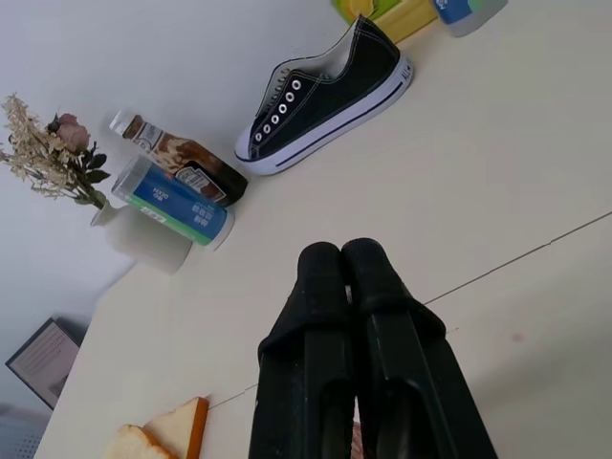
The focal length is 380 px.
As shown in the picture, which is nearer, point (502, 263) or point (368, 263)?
point (368, 263)

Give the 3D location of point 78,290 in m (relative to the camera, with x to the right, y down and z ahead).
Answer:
(-0.517, 0.143, 0.866)

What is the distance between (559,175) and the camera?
0.213m

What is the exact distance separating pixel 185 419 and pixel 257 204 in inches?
10.42

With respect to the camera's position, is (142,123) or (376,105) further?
(142,123)

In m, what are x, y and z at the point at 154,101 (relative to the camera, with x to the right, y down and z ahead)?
(-0.217, -0.188, 0.554)

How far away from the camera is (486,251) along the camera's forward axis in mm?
223

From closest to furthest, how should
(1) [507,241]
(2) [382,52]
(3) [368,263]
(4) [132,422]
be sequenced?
1. (3) [368,263]
2. (1) [507,241]
3. (2) [382,52]
4. (4) [132,422]

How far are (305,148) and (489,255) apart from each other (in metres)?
0.274

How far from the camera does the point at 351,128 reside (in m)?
0.414

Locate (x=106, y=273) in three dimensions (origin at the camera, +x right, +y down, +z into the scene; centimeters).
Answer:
(-42.8, 9.7, 82.2)

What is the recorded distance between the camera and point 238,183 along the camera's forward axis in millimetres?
546

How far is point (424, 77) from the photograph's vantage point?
1.198 ft

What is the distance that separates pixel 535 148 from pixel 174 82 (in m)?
0.474

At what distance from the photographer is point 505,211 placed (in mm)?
227

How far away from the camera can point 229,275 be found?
0.453 metres

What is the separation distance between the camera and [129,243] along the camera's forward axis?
557mm

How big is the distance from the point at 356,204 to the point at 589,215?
181 millimetres

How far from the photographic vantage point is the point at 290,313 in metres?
0.069

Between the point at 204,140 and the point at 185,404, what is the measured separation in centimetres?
39.6

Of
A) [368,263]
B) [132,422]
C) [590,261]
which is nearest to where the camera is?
[368,263]
